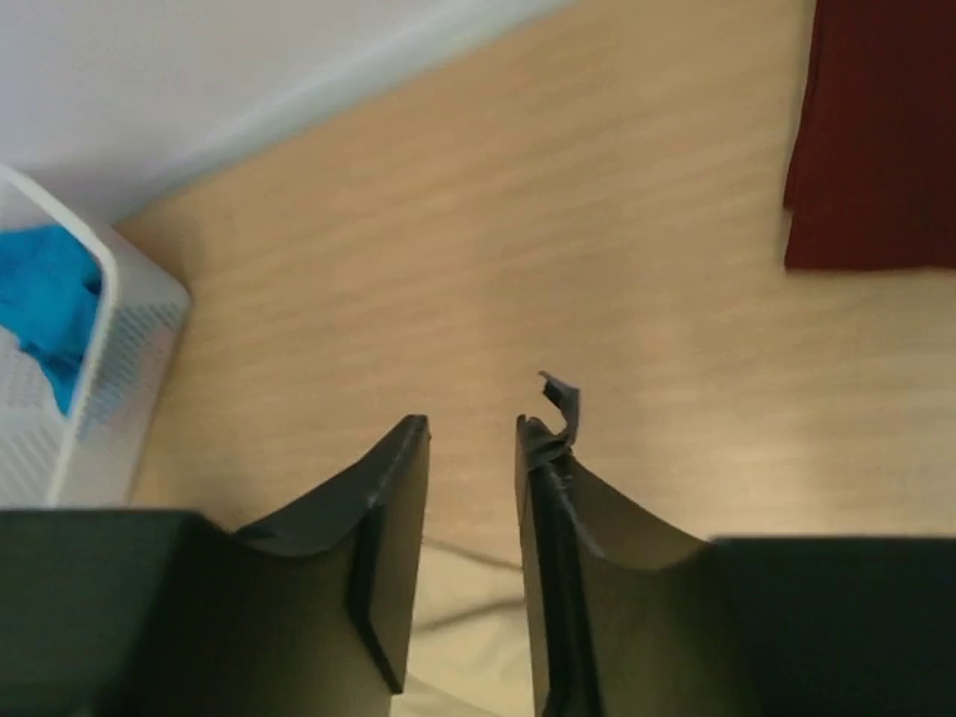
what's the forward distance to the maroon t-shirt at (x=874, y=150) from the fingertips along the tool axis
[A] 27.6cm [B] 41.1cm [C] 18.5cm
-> [C] 18.5cm
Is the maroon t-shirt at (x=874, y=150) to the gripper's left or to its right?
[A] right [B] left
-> [A] right
